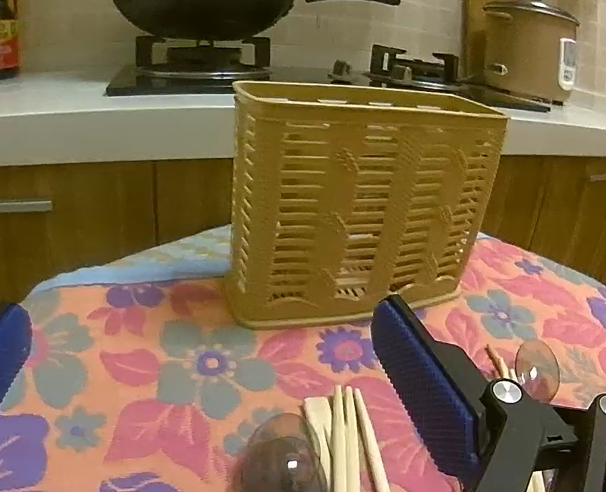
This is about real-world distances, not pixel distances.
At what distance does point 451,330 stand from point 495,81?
0.891 metres

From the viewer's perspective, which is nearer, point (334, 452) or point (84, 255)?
point (334, 452)

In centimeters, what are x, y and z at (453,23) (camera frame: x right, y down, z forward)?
(47.1, -60.8, 106.5)

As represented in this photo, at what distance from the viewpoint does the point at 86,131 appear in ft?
1.113

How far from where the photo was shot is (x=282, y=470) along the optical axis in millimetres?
168

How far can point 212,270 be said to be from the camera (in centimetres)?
32.6

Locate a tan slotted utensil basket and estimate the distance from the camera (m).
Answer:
(362, 203), 0.251 m

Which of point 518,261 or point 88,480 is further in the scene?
point 518,261

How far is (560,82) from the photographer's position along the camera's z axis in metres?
0.858

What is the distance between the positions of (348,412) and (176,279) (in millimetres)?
164

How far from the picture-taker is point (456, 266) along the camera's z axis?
318mm

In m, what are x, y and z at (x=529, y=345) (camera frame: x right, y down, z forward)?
(0.173, 0.078, 0.284)

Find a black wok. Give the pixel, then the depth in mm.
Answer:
(202, 1), 501 mm

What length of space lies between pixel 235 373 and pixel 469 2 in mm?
1209

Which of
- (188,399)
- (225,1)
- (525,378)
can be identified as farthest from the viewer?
(225,1)

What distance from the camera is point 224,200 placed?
0.440 metres

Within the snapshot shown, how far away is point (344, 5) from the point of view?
37.04 inches

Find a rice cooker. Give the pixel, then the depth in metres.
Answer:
(530,46), 0.844 metres

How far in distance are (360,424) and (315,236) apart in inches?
4.38

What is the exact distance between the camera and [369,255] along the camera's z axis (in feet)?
0.901
